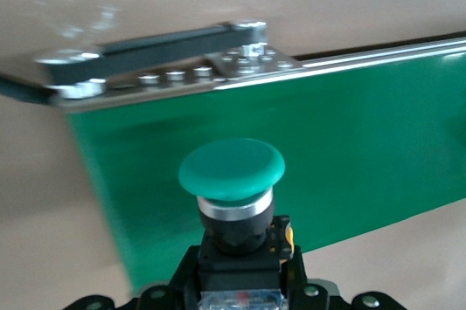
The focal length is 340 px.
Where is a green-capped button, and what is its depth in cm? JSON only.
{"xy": [231, 169], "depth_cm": 12.0}
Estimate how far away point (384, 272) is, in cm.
46.6
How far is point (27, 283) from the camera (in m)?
0.278
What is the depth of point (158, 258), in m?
0.226
